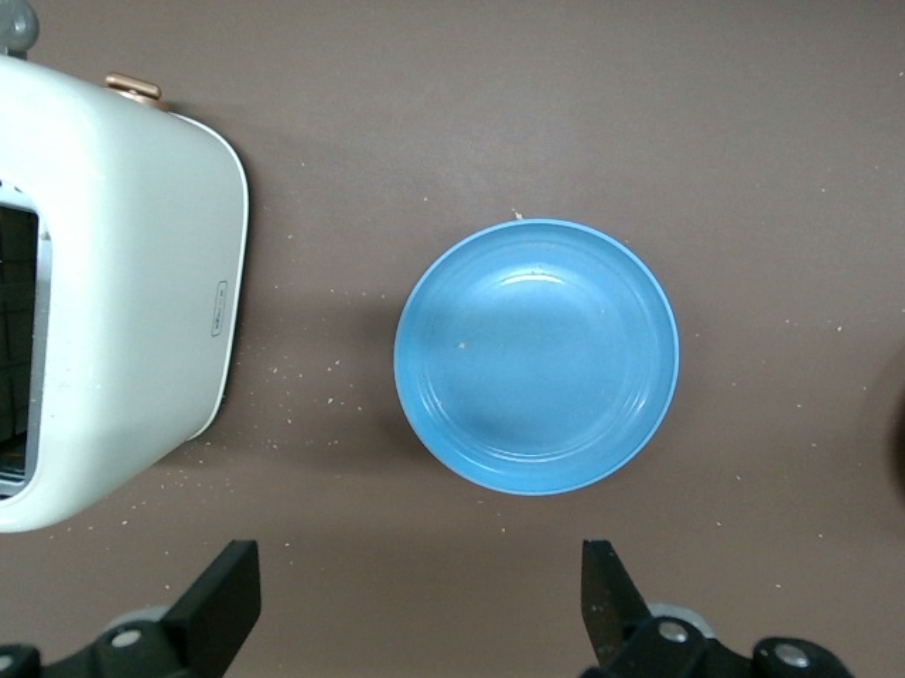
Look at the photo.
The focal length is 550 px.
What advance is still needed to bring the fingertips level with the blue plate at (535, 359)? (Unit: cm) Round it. 24 centimetres in the pointing direction.
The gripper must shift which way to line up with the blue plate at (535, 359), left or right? Right, I think.
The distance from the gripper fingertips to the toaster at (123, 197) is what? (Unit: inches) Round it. The toaster at (123, 197) is 8 inches away.
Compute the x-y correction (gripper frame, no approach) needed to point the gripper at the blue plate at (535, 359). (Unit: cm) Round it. Go 7 centimetres to the right and 3 centimetres up.
